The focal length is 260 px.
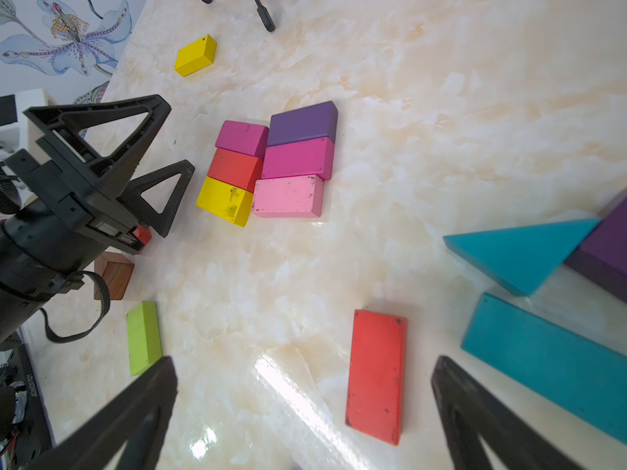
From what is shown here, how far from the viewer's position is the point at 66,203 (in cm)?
15.4

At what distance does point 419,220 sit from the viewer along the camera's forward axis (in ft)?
0.570

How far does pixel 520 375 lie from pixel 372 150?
0.489 feet

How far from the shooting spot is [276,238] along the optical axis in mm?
224

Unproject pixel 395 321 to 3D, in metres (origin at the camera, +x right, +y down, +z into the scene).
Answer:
(0.047, 0.046, 0.155)

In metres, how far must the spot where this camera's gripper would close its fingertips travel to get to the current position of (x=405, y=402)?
0.093

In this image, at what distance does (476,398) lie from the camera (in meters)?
0.076

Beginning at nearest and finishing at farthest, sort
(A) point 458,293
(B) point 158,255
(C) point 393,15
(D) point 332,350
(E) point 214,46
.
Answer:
(A) point 458,293 → (D) point 332,350 → (C) point 393,15 → (B) point 158,255 → (E) point 214,46

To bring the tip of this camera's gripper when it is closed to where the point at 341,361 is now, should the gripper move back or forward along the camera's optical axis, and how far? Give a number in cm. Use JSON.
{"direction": "forward", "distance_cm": 8.2}

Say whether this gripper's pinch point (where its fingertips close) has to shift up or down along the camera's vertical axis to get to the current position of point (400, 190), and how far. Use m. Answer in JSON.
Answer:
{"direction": "up", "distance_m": 0.077}

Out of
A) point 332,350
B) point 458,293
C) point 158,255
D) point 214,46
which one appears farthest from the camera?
point 214,46

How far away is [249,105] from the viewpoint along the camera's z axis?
276 mm

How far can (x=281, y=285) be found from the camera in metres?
0.211

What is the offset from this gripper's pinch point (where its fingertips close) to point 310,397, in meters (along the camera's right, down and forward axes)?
(0.001, 0.056, 0.087)

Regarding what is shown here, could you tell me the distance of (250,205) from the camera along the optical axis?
0.790 ft

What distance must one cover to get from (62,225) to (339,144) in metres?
0.205

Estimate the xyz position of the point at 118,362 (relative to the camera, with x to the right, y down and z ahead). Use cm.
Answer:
(-21.9, 13.3, 29.0)

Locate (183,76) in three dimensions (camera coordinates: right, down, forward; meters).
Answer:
(-0.181, -0.206, 0.352)

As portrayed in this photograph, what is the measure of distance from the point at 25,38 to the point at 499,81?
727 millimetres

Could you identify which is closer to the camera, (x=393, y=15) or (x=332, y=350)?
(x=332, y=350)

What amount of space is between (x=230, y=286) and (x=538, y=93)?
0.829ft

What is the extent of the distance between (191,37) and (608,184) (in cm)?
46.9

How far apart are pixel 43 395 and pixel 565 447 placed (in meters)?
0.545

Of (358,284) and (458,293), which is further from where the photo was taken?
(358,284)

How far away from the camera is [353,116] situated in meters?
0.212

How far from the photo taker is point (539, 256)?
119mm

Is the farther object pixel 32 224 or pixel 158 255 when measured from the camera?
pixel 158 255
